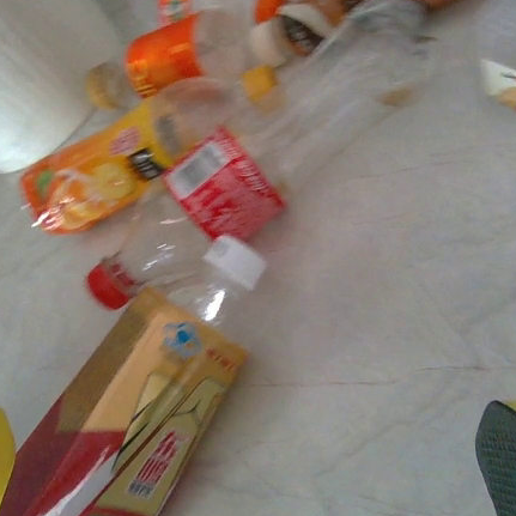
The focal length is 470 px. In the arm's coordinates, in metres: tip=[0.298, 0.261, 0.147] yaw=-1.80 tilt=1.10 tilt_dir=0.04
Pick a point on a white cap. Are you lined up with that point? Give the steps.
White cap: at (228, 255)
Where the gripper would land if lowered vertically: (402, 493)
Offset right in the image ≈ -0.056 m
Offset up in the image ≈ 0.107 m
Image right, in the arm's axes = (cos(yaw), sin(yaw)) = (cos(-1.80), sin(-1.80)) = (-0.227, -0.974)
Image up, in the arm's axes = (-sin(yaw), cos(yaw)) = (0.974, -0.227)
Move = offset right * image right + offset up * image up = -0.056 * (-0.227, -0.974) + 0.107 * (0.974, -0.227) = (0.117, 0.030) m
New position = tip + move = (0.298, 0.261) + (0.117, 0.030) = (0.415, 0.291) m
Distance to move = sqrt(0.117^2 + 0.030^2) = 0.121 m
Lined up (within 0.02 m)? 0.121 >= 0.02, so no
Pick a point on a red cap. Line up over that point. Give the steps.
Red cap: at (105, 289)
Where the gripper would land if lowered vertically: (402, 493)
Offset right in the image ≈ -0.145 m
Offset up in the image ≈ 0.115 m
Image right, in the arm's axes = (cos(yaw), sin(yaw)) = (cos(-1.80), sin(-1.80)) = (-0.227, -0.974)
Image up, in the arm's axes = (-sin(yaw), cos(yaw)) = (0.974, -0.227)
Move = offset right * image right + offset up * image up = -0.145 * (-0.227, -0.974) + 0.115 * (0.974, -0.227) = (0.145, 0.115) m
New position = tip + move = (0.298, 0.261) + (0.145, 0.115) = (0.443, 0.376) m
Distance to move = sqrt(0.145^2 + 0.115^2) = 0.185 m
Lined up before the move (within 0.02 m)? 0.185 >= 0.02, so no
